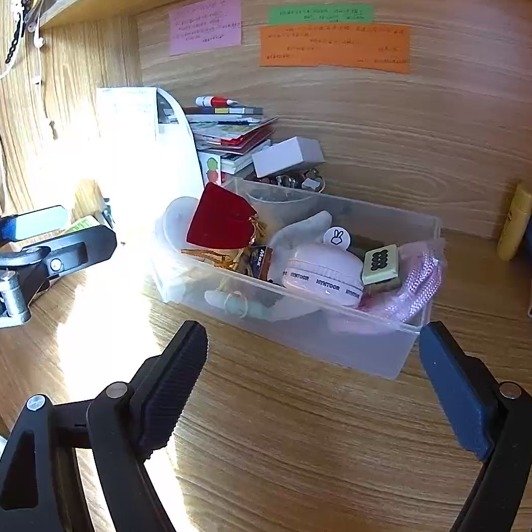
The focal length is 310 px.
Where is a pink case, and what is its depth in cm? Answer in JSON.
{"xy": [321, 275], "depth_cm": 20.7}
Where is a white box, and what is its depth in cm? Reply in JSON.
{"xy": [286, 157], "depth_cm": 38.1}
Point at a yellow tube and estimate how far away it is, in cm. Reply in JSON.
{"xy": [514, 223], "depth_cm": 33.7}
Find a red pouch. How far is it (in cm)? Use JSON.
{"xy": [220, 217], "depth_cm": 28.0}
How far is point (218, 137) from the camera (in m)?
0.348
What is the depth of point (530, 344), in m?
0.255
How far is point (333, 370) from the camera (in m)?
0.251
